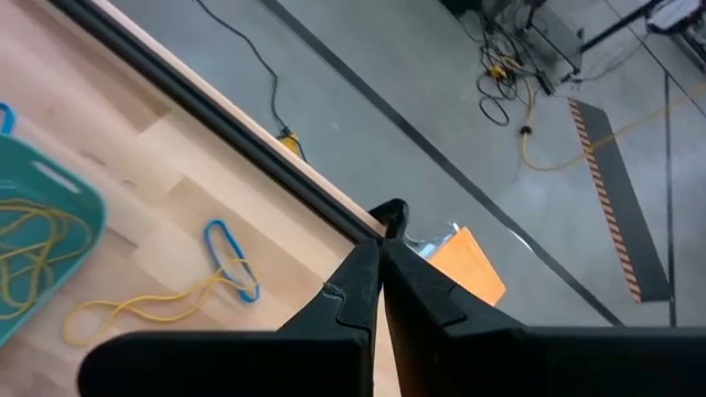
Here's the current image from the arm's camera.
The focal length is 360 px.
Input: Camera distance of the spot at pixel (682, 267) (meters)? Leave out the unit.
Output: 2.64
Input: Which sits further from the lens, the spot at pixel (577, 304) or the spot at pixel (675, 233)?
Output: spot at pixel (675, 233)
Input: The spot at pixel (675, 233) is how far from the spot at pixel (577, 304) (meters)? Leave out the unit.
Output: 1.60
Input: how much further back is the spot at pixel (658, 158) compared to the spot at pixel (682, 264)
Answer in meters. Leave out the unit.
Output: 0.43
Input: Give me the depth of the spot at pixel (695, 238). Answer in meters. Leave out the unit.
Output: 2.92
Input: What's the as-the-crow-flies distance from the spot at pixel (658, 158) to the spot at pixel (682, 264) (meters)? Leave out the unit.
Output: 0.97
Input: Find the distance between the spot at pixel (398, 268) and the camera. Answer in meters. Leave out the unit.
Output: 0.08
